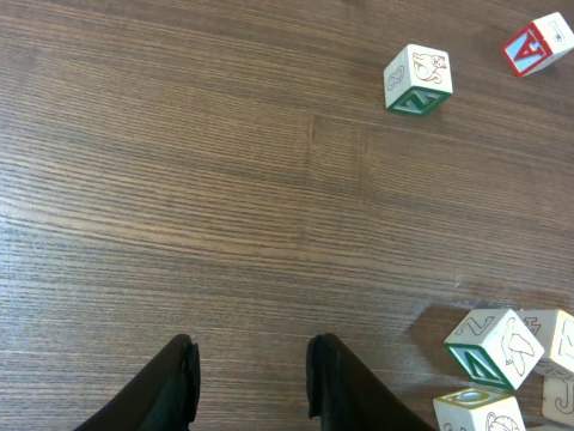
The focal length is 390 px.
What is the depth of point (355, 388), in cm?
6.6
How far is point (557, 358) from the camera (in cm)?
20.7
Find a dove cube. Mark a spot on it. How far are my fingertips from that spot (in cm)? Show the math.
Where the fingertips would meet: at (255, 354), depth ≈ 9.5 cm
Dove cube: at (495, 348), depth ≈ 19.9 cm
Forward = object depth - fingertip depth = 19.9 - 9.5 = 10.4 cm
Right of the fingertips ≈ 12.3 cm
Down from the fingertips ≈ 3.5 cm
Straight-line distance = √(forward² + right² + down²) = √(10.4² + 12.3² + 3.5²) = 16.5 cm
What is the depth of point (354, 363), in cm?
7.5
